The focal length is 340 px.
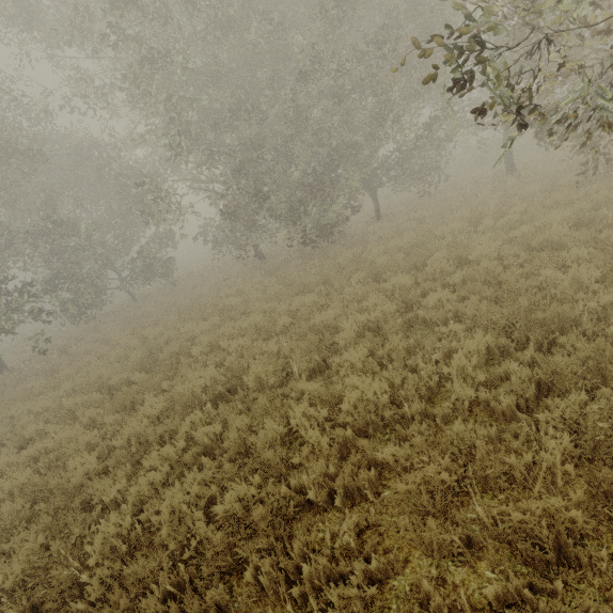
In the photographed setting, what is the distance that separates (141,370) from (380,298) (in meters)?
7.10

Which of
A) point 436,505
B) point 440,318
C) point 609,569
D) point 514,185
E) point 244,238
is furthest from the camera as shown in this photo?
point 244,238

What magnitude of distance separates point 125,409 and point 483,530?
721 centimetres

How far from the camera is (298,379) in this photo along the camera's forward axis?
646cm

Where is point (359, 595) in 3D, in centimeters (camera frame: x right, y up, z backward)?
(41, -225, -268)

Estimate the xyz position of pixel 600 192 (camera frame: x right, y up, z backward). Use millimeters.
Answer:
(7316, 2834, -8666)

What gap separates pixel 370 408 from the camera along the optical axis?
15.4 feet

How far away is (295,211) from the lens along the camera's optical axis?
1440 centimetres

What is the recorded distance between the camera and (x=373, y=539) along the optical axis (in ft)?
11.2

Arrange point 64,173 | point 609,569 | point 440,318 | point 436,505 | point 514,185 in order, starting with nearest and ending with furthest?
point 609,569 → point 436,505 → point 440,318 → point 514,185 → point 64,173

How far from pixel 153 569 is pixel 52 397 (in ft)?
28.8

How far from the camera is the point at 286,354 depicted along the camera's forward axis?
23.3 ft

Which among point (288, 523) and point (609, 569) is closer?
point (609, 569)

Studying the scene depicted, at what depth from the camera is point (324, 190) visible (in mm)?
15184

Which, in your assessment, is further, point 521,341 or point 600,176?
point 600,176

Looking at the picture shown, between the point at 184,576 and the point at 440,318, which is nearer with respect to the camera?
the point at 184,576

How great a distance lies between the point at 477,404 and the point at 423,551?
6.95 ft

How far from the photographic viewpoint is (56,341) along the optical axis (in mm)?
19941

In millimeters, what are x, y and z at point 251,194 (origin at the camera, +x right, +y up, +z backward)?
(-2201, 4450, -13556)

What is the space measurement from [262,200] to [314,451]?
11.1 metres

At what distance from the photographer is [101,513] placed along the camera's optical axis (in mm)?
5017

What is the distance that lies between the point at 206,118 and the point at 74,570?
1669cm

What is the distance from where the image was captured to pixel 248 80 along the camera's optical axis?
45.8ft
